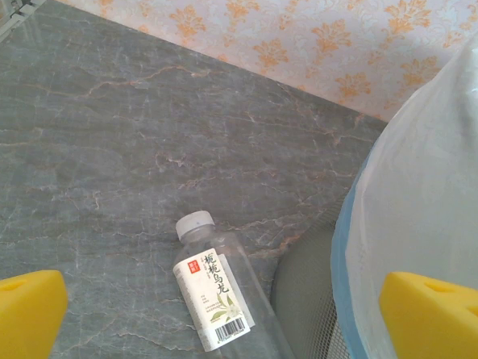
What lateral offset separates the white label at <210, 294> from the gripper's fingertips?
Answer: 1.0 centimetres to the left
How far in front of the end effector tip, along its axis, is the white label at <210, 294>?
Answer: approximately 14.0 centimetres
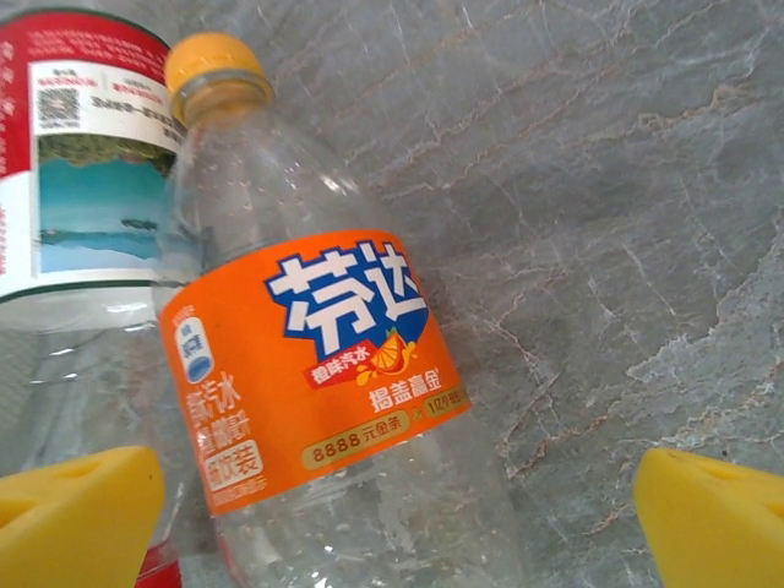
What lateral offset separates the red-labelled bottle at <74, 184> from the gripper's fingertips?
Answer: 9.5 centimetres to the left
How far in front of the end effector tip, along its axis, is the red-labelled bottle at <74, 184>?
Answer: approximately 7.0 centimetres
